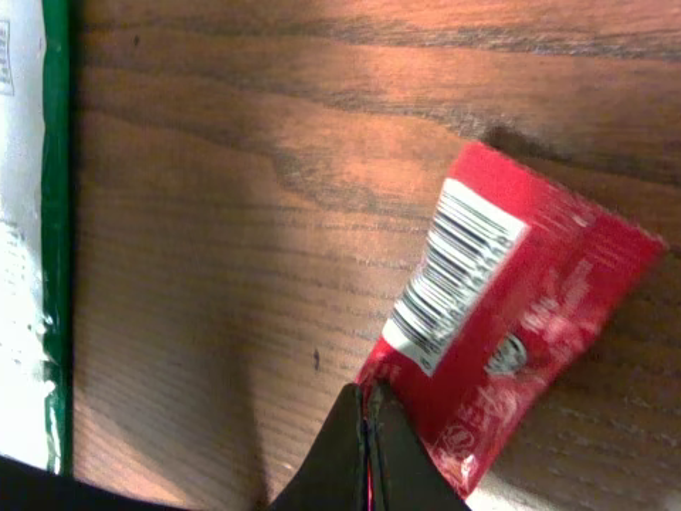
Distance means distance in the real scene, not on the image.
Query: I'm wondering how far point x=386, y=277 is from point x=121, y=425.
Result: 117 mm.
Query: What's the depth to point x=121, y=425?
Result: 159 mm.
Query: Measured from the camera, is point x=209, y=155 farther than point x=348, y=463?
Result: Yes.
Query: Between point x=209, y=155 and point x=487, y=117, how far is it?
Result: 73 mm.
Query: Find the distance between point x=359, y=175 and the camera.
Result: 98 mm.
Query: Is it point x=386, y=277 or point x=569, y=94 that's closer to the camera?
Result: Point x=569, y=94.
Query: How far apart are point x=359, y=175 and point x=348, y=463 in real space, point to point?
Result: 58 mm.
Query: Estimate depth: point x=487, y=117.
Result: 82 mm.
